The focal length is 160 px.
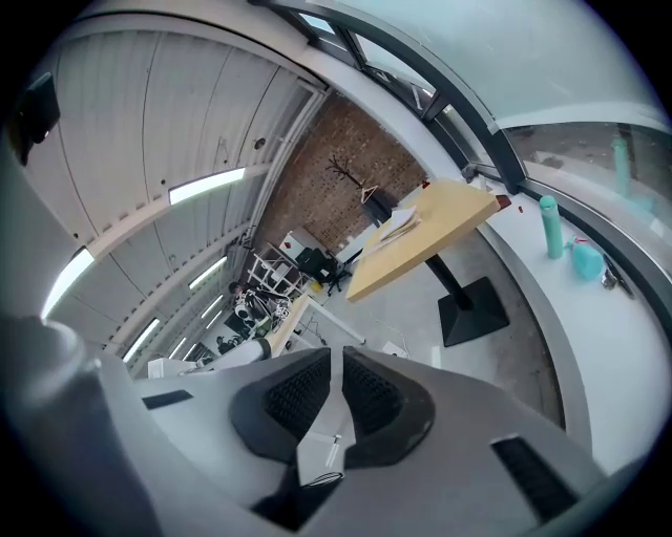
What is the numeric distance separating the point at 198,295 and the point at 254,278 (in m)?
1.921

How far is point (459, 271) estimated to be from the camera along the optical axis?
1.154 m

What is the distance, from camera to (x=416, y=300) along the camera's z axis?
137.2 cm

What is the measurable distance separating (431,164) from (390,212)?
1382mm

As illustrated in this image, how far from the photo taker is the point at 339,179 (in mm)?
2848

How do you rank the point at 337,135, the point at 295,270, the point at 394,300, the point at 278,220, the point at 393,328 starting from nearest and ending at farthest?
the point at 393,328, the point at 394,300, the point at 337,135, the point at 278,220, the point at 295,270

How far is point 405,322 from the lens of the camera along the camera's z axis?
4.266ft

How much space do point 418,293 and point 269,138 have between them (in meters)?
3.513

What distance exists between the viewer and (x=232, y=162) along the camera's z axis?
2.070m

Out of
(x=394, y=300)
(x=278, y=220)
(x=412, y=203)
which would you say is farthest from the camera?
(x=278, y=220)

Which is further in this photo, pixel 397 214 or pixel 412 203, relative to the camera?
pixel 412 203

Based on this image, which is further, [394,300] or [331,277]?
[331,277]

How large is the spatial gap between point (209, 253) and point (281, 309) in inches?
134.20

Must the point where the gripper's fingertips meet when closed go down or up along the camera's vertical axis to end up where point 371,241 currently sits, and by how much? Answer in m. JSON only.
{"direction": "up", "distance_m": 0.234}

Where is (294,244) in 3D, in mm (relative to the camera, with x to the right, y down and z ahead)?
(-961, -592, 3481)

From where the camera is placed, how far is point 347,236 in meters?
3.595

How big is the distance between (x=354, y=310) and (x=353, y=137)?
288.1cm

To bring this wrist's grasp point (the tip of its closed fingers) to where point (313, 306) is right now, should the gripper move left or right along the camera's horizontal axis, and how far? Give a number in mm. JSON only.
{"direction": "left", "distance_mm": 199}

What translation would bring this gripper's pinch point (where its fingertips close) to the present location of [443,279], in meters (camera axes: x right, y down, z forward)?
(0.578, -0.008, 0.655)

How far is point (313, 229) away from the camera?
3781 mm

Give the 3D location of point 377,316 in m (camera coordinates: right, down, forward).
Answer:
(0.442, 0.497, 1.685)

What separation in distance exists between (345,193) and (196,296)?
5.248m

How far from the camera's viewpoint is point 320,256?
282.8 centimetres

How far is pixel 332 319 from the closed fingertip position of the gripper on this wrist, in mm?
1335

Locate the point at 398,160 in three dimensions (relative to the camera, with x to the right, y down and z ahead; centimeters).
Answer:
(104.5, -188.7, 230.1)

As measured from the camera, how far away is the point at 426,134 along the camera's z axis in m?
1.178

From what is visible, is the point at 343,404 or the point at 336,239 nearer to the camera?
the point at 343,404
